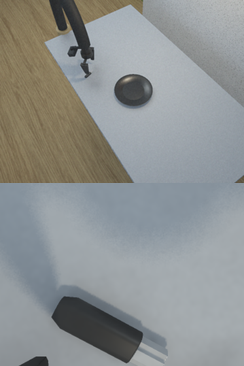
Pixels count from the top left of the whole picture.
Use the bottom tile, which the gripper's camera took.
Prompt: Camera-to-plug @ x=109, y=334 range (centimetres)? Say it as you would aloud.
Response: Fourteen centimetres

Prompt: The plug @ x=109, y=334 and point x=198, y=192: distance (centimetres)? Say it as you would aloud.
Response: Eight centimetres

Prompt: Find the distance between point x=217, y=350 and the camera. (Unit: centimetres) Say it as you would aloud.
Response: Fifteen centimetres

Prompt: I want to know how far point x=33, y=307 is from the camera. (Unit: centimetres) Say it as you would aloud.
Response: Fifteen centimetres

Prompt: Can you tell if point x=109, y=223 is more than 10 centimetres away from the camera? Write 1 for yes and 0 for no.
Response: 1

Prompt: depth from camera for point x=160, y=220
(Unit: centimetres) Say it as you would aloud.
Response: Thirteen centimetres

